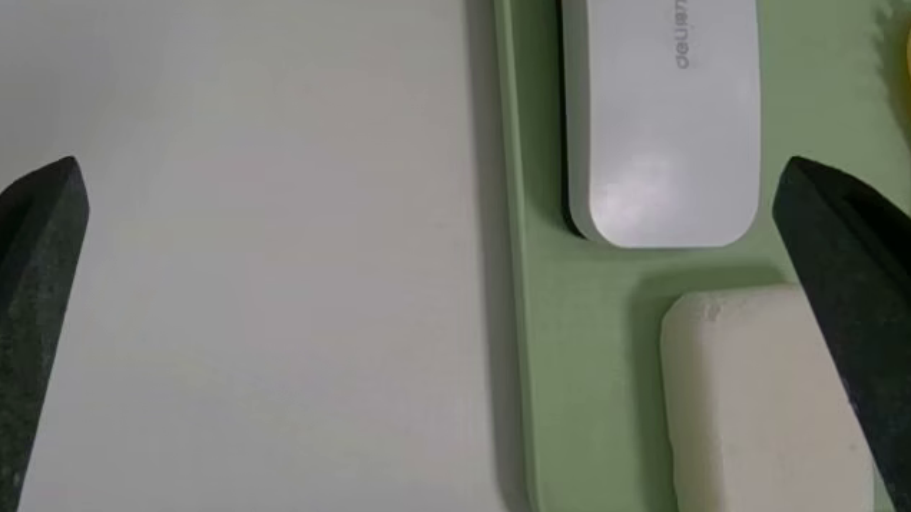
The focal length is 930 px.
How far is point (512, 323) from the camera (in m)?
0.306
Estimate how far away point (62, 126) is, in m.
0.282
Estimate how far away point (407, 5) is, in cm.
30.8
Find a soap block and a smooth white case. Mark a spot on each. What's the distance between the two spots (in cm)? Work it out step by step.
Soap block: pixel (774, 459), depth: about 28.9 cm
Smooth white case: pixel (659, 0), depth: about 28.9 cm
Offset across the image: about 14.8 cm
Depth offset = 28.9 - 28.9 = 0.0 cm
Distance = sqrt(offset across the image^2 + depth offset^2) = sqrt(14.8^2 + 0.0^2) = 14.8 cm
